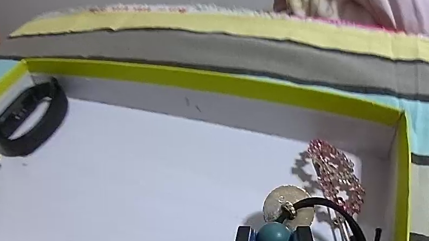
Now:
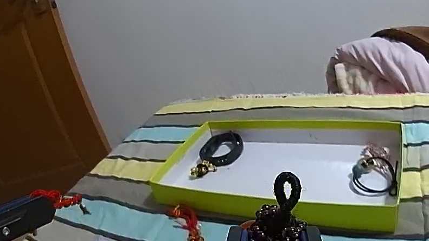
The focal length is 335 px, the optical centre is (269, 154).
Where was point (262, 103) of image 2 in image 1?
[142, 21]
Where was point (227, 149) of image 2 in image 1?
[40, 115]
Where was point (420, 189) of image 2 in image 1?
out of view
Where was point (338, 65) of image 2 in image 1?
out of view
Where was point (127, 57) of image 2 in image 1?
out of view
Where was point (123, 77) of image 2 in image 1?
out of view
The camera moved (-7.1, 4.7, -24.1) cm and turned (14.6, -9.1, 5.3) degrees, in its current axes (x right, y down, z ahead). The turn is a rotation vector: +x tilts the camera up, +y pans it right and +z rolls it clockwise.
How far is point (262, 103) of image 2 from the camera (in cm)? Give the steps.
Same point in image 1: (142, 21)
Lens distortion: too large to triangulate
Estimated depth: about 57.4 cm
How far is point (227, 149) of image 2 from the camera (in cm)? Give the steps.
Same point in image 1: (40, 115)
Lens distortion: too large to triangulate
Estimated depth: about 47.0 cm
